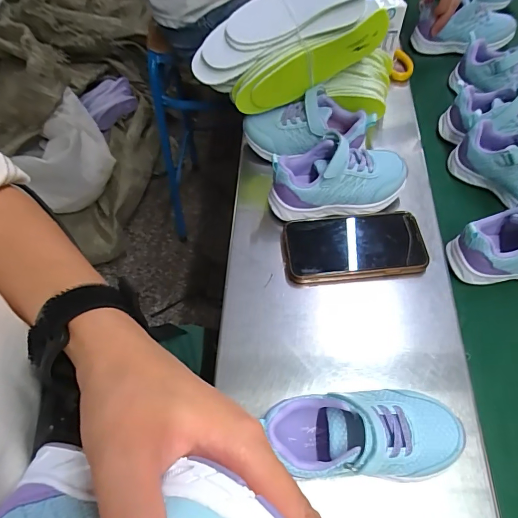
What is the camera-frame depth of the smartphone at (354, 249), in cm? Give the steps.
Edge pixels: (282, 255), (424, 241)
True span across the view ~ 15.9 cm
Span in pixels = sqrt((424 - 282)**2 + (255 - 241)**2) = 143 px
Focal length ~ 390 px
Distance = focal length * true span / span in pixels = 390 * 15.9 / 143 = 43.4 cm
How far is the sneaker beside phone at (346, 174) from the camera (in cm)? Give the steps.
Edge pixels: (271, 183), (407, 170)
True span across the view ~ 15.8 cm
Span in pixels = sqrt((407 - 271)**2 + (183 - 170)**2) = 137 px
Distance = focal length * true span / span in pixels = 390 * 15.8 / 137 = 45.0 cm
